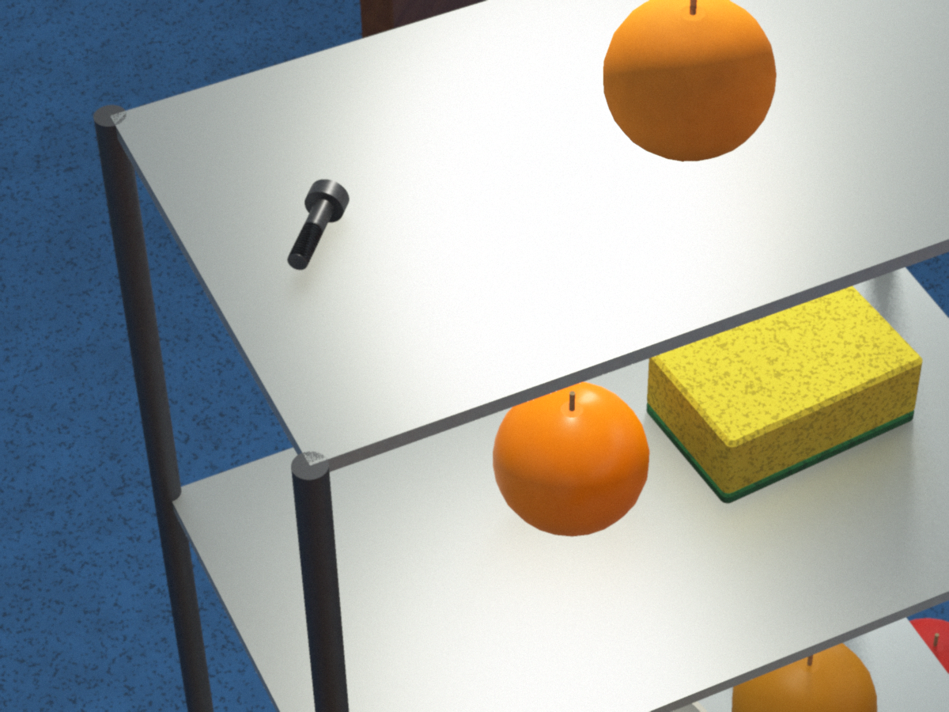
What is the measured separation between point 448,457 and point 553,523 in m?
0.082

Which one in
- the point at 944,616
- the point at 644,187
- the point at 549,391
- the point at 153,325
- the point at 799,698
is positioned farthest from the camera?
the point at 944,616

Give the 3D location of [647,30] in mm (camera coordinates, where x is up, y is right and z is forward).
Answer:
(119, 63, 935)

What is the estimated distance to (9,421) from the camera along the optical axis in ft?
9.867

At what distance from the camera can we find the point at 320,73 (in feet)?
3.307

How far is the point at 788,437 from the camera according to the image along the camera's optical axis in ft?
3.712

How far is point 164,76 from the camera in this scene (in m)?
3.443

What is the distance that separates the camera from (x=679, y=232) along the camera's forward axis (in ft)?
3.090

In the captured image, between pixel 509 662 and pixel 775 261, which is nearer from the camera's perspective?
pixel 775 261

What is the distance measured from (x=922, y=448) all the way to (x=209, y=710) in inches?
14.73

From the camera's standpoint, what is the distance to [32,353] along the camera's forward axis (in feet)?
10.120

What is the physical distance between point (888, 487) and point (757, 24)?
28.3 centimetres

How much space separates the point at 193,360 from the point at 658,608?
2.017 meters

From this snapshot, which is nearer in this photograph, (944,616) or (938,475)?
(938,475)

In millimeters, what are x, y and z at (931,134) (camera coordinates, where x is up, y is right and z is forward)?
(85, 175, 978)

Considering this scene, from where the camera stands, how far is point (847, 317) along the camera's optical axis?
1.166m

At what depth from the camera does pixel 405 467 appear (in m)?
1.160
